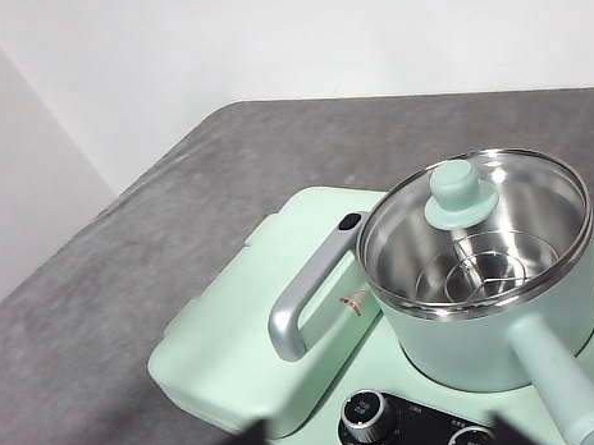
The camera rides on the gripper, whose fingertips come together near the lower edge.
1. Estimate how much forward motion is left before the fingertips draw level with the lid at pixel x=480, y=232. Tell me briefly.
Roughly 27.4 cm ahead of the tips.
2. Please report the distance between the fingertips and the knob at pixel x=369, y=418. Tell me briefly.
Around 28.0 cm, I'd say.
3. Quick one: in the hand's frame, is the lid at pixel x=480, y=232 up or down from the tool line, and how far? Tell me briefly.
Move the gripper 2.9 cm down.
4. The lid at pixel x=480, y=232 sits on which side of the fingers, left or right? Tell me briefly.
It's right for the lid at pixel x=480, y=232.
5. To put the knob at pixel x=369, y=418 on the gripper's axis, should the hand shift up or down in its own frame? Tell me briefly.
It's down.
